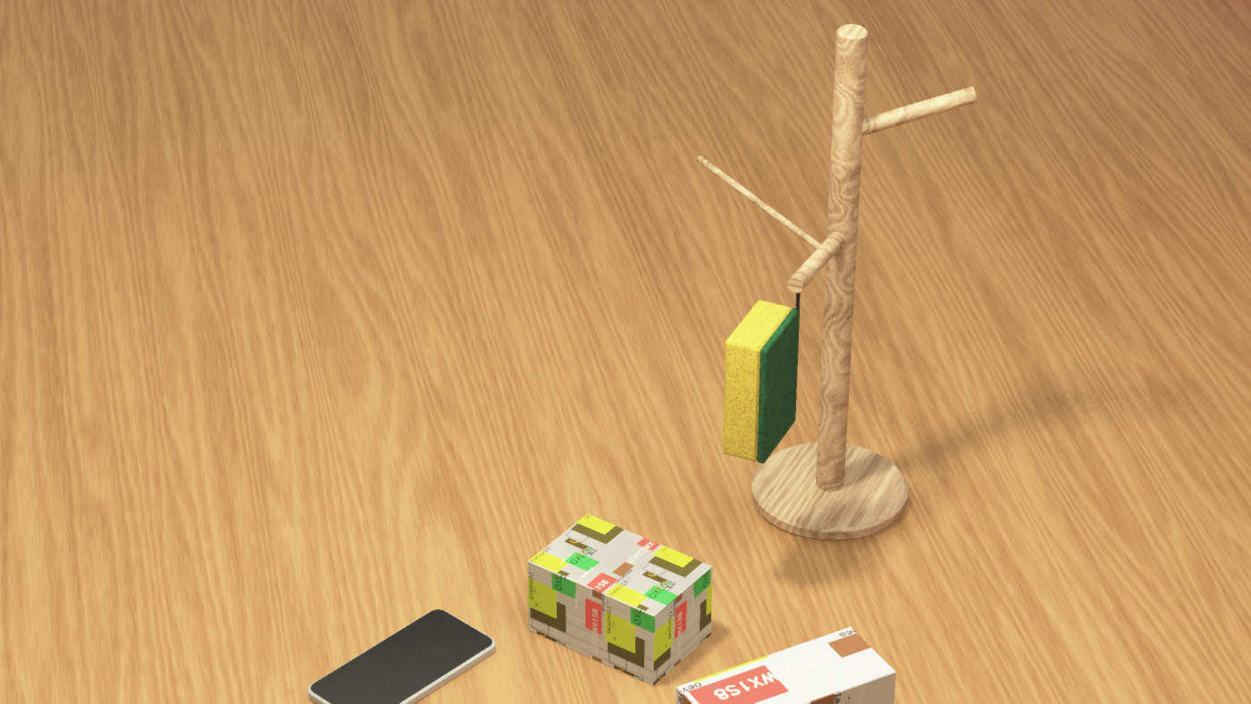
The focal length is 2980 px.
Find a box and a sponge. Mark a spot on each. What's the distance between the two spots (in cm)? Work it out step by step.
Box: pixel (619, 599), depth: about 233.1 cm
Sponge: pixel (760, 381), depth: about 232.7 cm
Difference in the image plane: about 20.2 cm
Depth difference = 233.1 - 232.7 = 0.4 cm
Distance = sqrt(difference in the image plane^2 + depth difference^2) = sqrt(20.2^2 + 0.4^2) = 20.2 cm
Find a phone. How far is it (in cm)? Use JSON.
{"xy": [406, 663], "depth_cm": 236.1}
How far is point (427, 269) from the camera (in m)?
2.897
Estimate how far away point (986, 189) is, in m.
3.037
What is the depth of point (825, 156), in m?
3.096
